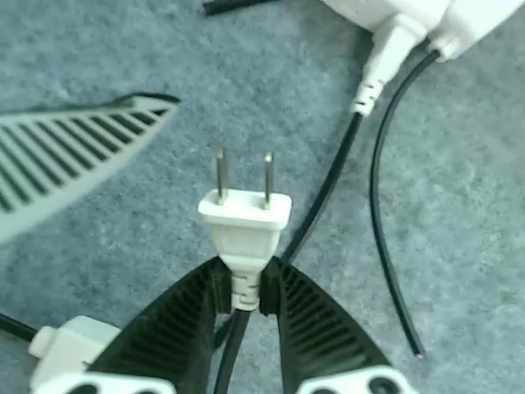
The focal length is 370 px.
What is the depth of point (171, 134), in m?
0.156
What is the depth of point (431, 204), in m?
0.164
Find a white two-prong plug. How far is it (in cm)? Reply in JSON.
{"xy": [247, 221], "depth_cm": 9.6}
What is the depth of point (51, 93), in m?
0.153
